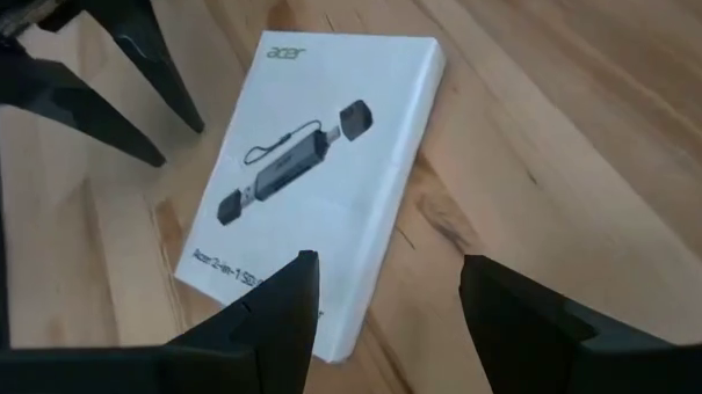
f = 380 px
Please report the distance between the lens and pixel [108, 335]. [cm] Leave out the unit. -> 19.6
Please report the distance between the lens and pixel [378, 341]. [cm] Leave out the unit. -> 13.2
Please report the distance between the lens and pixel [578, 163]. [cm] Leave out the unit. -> 11.7
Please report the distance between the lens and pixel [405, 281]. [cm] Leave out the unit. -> 13.3
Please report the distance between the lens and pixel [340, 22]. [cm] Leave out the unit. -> 17.5
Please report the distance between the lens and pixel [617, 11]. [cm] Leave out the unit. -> 12.2
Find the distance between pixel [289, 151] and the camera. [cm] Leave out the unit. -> 14.9
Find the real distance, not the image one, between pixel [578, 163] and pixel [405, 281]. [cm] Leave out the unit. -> 6.8
